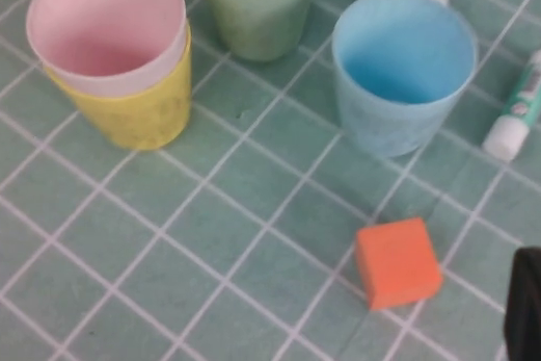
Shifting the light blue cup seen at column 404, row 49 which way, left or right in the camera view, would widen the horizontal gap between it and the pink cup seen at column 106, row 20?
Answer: Right.
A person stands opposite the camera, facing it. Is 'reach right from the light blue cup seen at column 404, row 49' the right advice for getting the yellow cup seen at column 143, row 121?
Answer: Yes.
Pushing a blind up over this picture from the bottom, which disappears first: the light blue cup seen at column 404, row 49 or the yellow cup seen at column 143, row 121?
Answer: The yellow cup.
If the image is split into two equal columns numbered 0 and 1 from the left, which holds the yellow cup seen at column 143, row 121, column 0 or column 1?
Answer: Column 0.
